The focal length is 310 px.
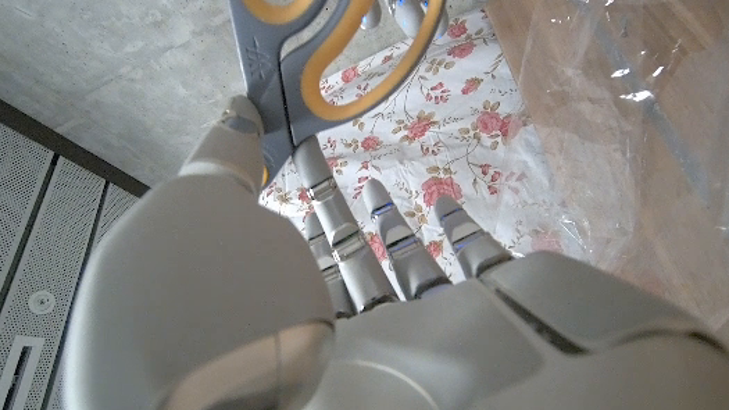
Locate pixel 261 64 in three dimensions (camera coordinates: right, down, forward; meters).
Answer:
(-0.037, -0.046, 0.112)

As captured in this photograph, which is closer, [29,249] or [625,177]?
[625,177]

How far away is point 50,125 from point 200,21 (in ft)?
2.568

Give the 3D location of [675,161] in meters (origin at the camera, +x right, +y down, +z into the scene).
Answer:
(0.288, -0.035, 0.320)

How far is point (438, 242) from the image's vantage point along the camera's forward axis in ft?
2.118

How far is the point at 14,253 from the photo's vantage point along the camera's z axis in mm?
923

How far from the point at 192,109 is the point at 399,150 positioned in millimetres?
849

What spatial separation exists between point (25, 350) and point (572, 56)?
1.574 m

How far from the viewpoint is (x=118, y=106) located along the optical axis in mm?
1096

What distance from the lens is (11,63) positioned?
3.001 ft

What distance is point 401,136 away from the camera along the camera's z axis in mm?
819

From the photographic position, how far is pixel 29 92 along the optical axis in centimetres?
99.9

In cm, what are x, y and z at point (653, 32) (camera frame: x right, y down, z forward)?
(26.4, -14.4, 32.3)

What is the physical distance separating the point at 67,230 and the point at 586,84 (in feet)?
5.201

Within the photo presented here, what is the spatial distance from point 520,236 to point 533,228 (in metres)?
0.027

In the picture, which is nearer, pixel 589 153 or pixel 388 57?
pixel 589 153

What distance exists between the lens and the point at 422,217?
68.0 cm

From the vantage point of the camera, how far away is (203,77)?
105.4 centimetres

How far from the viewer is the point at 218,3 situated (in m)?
0.882

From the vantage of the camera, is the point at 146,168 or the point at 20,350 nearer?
the point at 20,350

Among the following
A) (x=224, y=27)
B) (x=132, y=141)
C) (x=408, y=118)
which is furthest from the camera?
(x=132, y=141)

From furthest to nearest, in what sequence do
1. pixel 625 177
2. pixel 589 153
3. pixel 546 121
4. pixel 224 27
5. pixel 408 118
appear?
pixel 224 27
pixel 408 118
pixel 546 121
pixel 589 153
pixel 625 177

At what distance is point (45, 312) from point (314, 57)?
1432 mm
